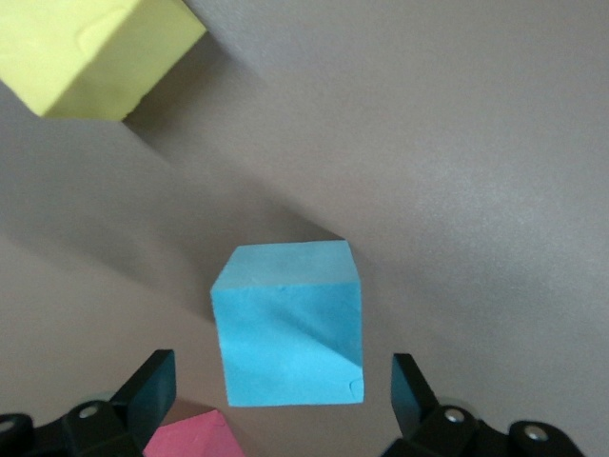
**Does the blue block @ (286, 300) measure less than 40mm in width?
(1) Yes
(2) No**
2

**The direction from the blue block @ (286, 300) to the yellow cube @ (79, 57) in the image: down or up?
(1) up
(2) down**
1

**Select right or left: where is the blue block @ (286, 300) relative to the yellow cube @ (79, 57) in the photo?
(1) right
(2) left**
1

